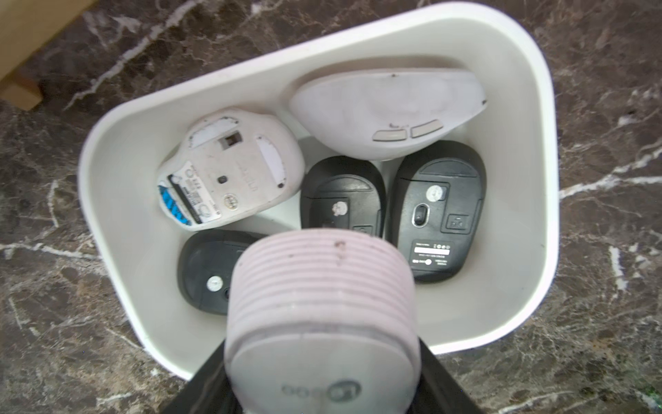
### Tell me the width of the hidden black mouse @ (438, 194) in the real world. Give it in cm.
5.6 cm.

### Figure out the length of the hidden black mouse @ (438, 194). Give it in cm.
9.1 cm.

